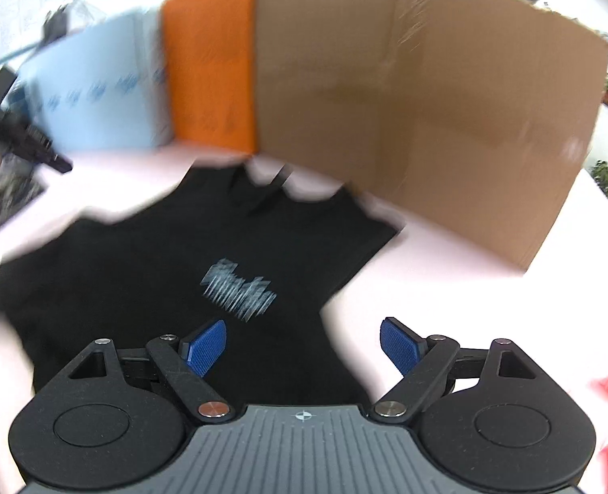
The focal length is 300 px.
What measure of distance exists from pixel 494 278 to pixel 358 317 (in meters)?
0.17

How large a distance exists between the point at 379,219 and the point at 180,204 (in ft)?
0.80

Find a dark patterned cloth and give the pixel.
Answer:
(9,191)

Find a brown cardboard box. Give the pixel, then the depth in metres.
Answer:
(431, 115), 0.269 metres

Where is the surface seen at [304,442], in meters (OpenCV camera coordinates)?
(0.000, 0.036, 0.048)

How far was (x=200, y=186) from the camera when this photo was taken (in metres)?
0.39

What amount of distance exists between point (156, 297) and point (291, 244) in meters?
0.14

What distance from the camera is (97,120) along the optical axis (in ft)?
1.54

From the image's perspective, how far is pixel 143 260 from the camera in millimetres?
280

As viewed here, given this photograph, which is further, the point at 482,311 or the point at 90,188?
the point at 90,188

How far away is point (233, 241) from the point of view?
0.31 m

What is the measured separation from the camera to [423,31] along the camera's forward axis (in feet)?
0.73

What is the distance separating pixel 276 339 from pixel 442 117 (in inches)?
10.26

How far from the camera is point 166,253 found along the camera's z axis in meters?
0.29

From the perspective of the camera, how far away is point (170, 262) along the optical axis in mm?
282

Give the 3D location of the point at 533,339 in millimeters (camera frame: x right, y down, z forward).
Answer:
(235, 93, 233)

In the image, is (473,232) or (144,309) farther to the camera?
(473,232)

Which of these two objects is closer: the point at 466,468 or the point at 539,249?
the point at 466,468

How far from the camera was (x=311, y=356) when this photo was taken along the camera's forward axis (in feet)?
0.71
